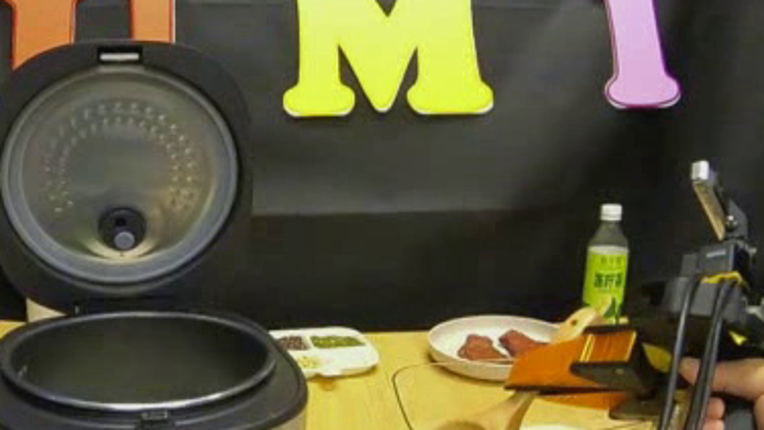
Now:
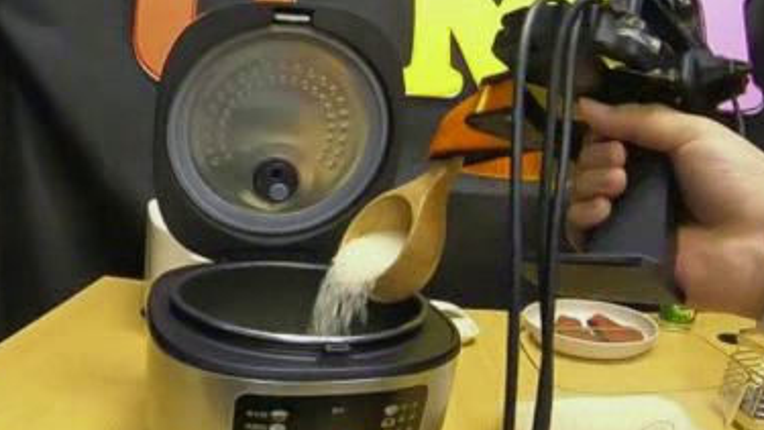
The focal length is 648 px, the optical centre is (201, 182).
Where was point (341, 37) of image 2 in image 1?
[175, 73]
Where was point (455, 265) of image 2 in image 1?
[355, 290]
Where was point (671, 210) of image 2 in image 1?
moved
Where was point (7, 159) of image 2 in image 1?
out of view
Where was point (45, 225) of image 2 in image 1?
out of view
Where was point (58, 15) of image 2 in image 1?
out of view
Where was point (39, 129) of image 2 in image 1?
out of view
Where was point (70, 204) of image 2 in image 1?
out of view
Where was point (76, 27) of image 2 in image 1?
out of view
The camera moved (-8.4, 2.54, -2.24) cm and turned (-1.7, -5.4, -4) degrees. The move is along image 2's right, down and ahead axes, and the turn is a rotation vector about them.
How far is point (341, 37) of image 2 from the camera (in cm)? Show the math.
In image 1: (175, 73)
Lens distortion: too large to triangulate
Depth by eye ≈ 51.7 cm
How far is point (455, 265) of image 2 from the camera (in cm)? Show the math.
In image 1: (355, 290)
Lens distortion: too large to triangulate
Depth by eye ≈ 99.6 cm
